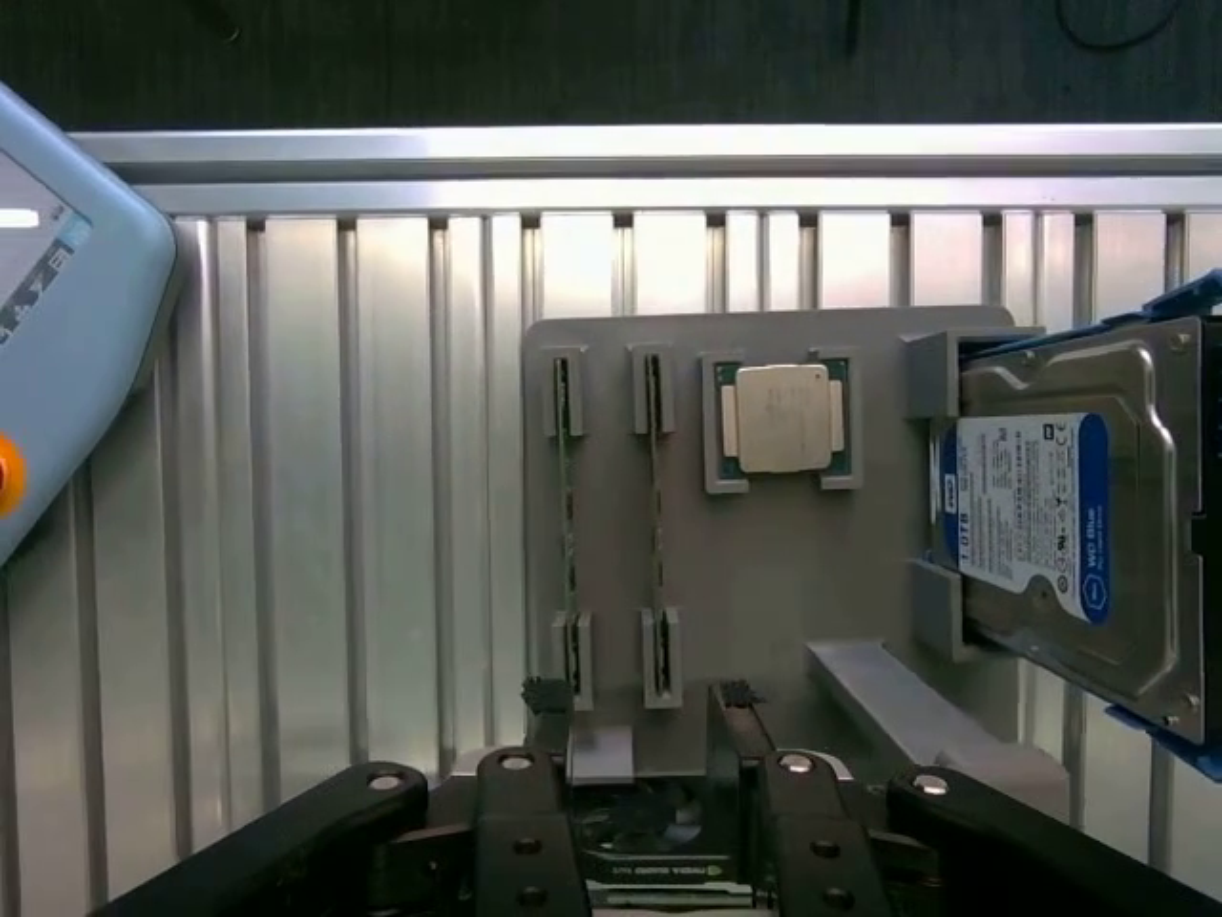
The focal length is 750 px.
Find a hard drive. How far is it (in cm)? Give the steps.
Location: (1075, 516)
Edge pixels: (1076, 333), (1076, 681)
Span in pixels = 681 - 333 = 348 px
Real span ≈ 10.2 cm
Depth = focal length * real span / span in pixels = 750 * 10.2 / 348 = 22.0 cm
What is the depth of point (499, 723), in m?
0.331
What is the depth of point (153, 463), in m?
0.327
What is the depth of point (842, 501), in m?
0.320
